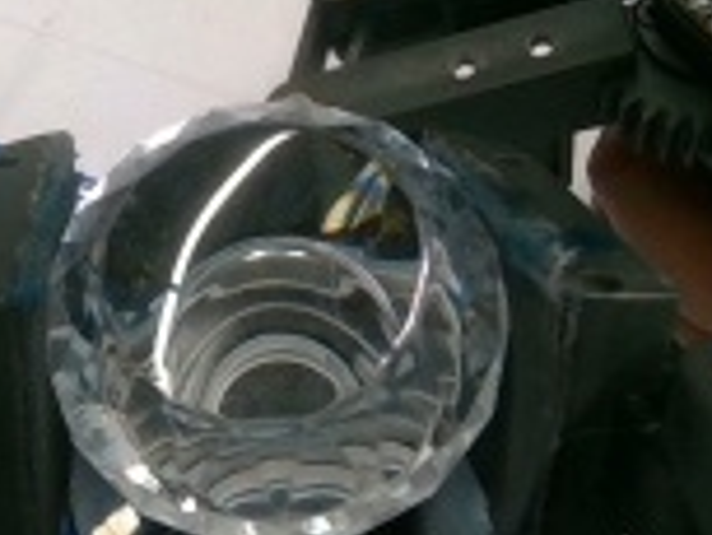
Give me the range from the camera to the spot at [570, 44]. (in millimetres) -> It's about 141 mm away.
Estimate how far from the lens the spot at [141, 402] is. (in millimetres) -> I'd say 91 mm.
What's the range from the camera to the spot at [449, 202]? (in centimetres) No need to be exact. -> It's about 10 cm away.
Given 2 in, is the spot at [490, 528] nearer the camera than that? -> no
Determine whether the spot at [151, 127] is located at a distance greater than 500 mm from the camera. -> no
